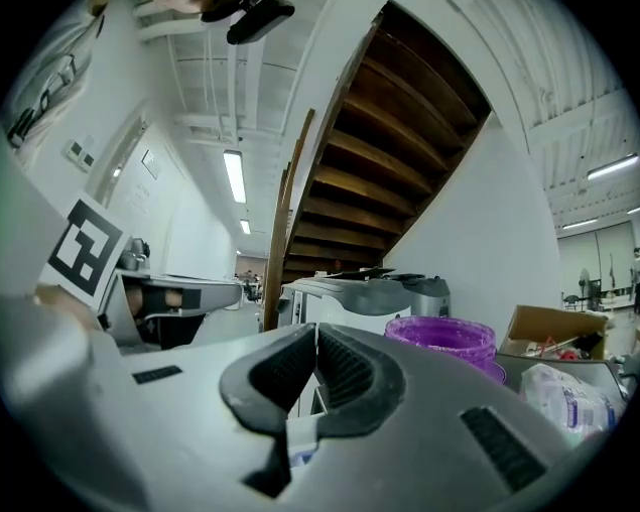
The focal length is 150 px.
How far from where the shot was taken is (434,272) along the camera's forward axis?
121.5 cm

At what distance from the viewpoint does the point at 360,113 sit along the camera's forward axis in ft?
2.33

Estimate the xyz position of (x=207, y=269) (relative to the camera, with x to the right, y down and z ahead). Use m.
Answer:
(-2.193, 0.278, 2.552)

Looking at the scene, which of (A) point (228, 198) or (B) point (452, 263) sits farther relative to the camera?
(A) point (228, 198)

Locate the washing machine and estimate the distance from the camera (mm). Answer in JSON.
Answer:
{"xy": [358, 290], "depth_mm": 546}

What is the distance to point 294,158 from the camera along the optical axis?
1230 millimetres

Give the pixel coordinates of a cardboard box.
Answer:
(553,328)

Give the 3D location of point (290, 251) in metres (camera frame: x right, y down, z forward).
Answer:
(-0.303, -0.047, 1.553)

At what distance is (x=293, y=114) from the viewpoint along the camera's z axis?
960 mm

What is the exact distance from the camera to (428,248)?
1.29 m

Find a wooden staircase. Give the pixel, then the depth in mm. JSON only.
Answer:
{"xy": [399, 149], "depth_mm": 956}

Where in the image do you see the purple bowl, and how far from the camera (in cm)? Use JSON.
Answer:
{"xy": [441, 336], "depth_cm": 22.3}

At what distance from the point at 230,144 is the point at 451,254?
232.3 centimetres

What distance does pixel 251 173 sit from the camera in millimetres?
2023

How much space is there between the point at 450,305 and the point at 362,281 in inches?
37.62

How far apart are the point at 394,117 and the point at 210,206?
114.17 inches

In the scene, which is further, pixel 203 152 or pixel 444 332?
pixel 203 152

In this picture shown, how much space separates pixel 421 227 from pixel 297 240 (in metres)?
1.30

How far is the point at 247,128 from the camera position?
3.406ft

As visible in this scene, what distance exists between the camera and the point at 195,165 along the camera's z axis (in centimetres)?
144.8

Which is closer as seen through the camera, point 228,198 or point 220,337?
point 220,337
